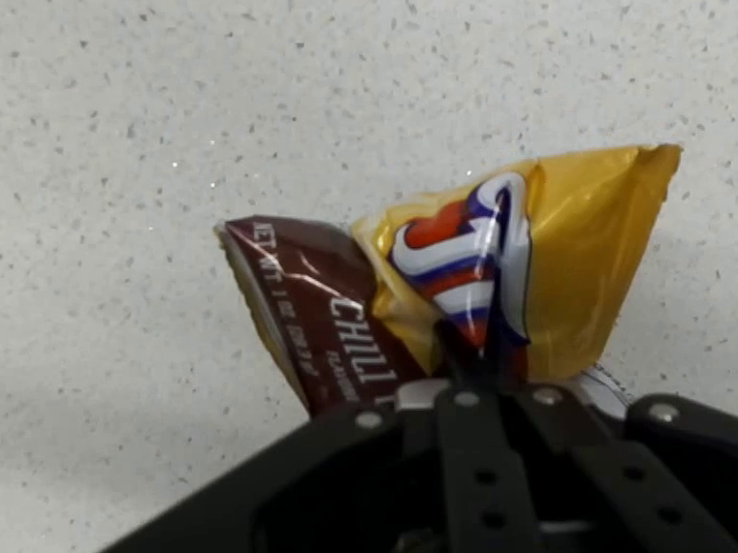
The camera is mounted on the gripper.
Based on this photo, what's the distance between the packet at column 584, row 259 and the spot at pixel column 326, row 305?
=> 5.7 cm
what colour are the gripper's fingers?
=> the gripper's fingers are black.
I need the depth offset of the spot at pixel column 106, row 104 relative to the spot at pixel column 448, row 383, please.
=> 9.7 cm
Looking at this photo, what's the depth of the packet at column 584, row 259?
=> 14.7 cm
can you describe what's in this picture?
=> a black gripper reaches in from the bottom and is pinching a crumpled, shiny snack bag. the bag is yellow and dark brown with a colourful logo and the word chili on it. behind it is a pale speckled surface.
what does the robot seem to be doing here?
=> grasping a snack bag
